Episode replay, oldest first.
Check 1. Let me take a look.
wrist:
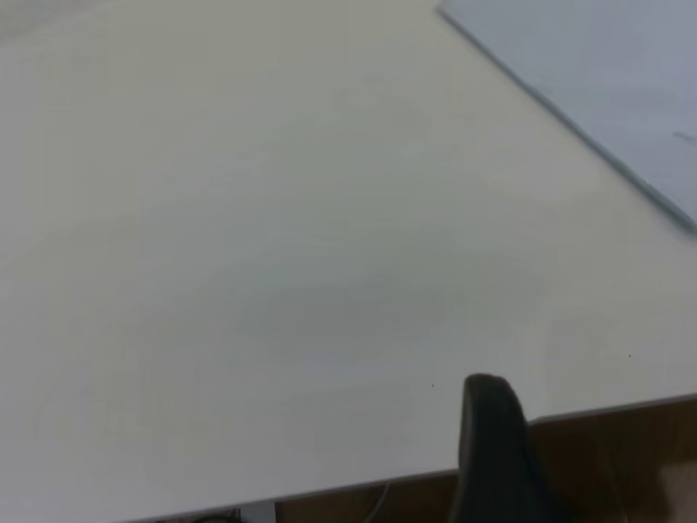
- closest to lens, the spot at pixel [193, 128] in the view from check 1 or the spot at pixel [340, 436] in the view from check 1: The spot at pixel [340, 436] in the view from check 1
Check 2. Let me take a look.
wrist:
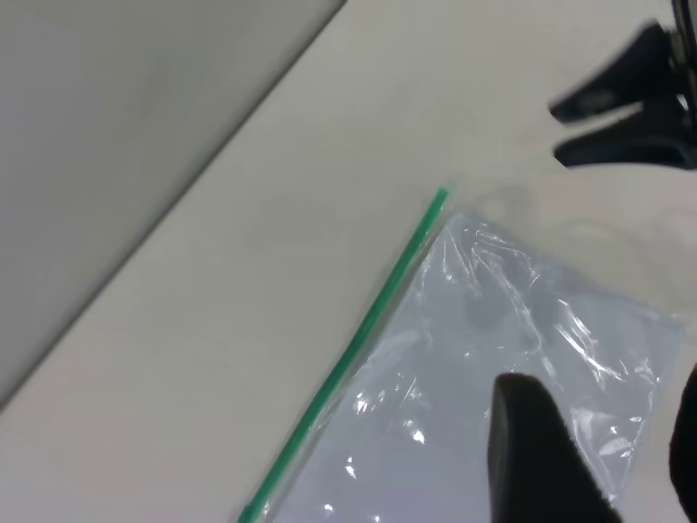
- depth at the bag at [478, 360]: 0.519 m
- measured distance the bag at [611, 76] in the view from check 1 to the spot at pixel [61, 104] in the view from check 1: 0.485 m
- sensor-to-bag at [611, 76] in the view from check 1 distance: 0.582 m
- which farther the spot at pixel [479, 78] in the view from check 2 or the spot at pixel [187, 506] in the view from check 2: The spot at pixel [479, 78] in the view from check 2
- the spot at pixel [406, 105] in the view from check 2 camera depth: 0.625 m
